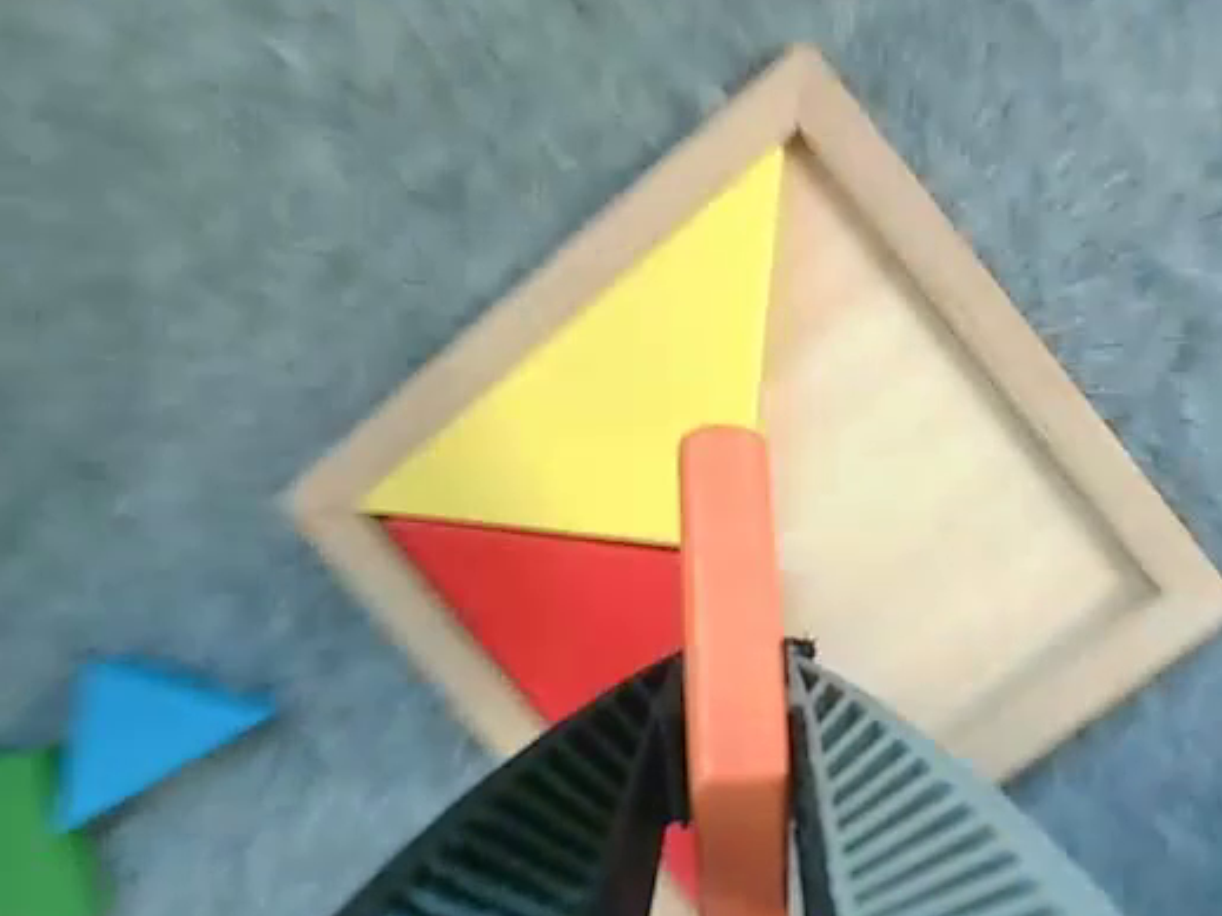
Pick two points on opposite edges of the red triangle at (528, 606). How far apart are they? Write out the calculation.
Physical span ≈ 3.0 cm
Endpoints: (518, 689), (538, 532)
Span in the image = √((538 − 518)² + (689 − 532)²) = 158 px
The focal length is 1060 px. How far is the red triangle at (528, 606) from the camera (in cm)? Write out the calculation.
Depth = focal length × physical span ÷ span in the image = 1060 × 3.0 ÷ 158 = 20.1 cm
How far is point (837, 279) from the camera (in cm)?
19.0
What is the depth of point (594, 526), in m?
0.191
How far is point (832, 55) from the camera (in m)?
0.187
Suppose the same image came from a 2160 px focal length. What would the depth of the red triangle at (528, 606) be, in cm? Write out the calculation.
Depth = focal length × physical span ÷ span in the image = 2160 × 3.0 ÷ 158 = 41.0 cm
